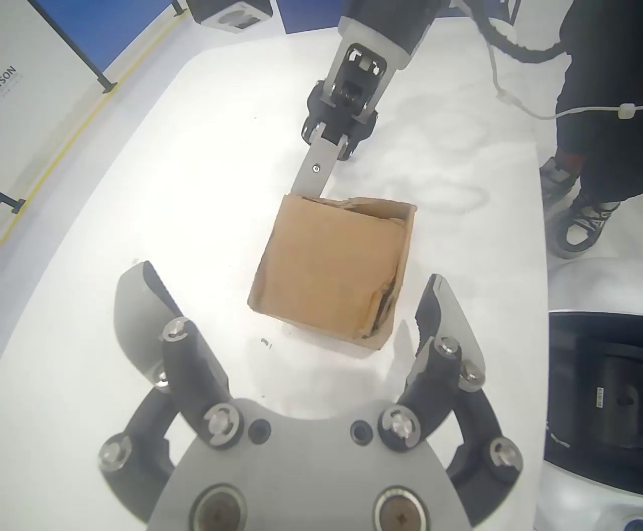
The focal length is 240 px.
The distance from the camera to the point at [517, 361] is 16.0 cm.
The distance from the camera to the point at [442, 406] is 6.5 cm.
The distance from the camera to the point at [184, 16] is 267.4 cm.
The distance from the camera to the point at [231, 267] is 25.2 cm.
The distance from the camera to the point at [346, 87] is 14.8 cm.
The distance from the camera to the point at [513, 494] is 13.3 cm.
Relative to the camera, the point at [496, 275] sits at a depth of 18.6 cm.
The distance from the point at [346, 87] to the point at [517, 361] is 21.8 cm.
